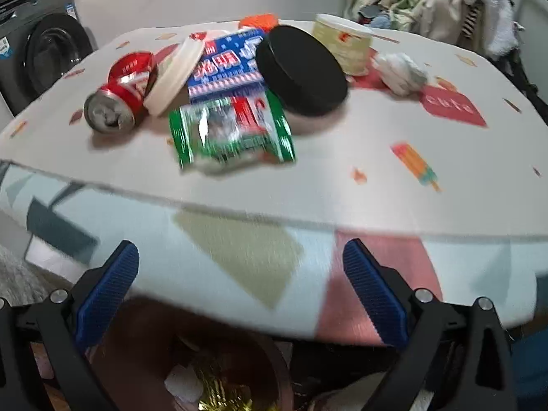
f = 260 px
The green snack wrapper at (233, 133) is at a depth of 0.188 meters.
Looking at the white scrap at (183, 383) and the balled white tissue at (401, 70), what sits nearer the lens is the balled white tissue.
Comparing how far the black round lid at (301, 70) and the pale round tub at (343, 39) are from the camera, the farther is the pale round tub.
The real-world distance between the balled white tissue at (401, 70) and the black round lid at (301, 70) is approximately 0.124 meters.
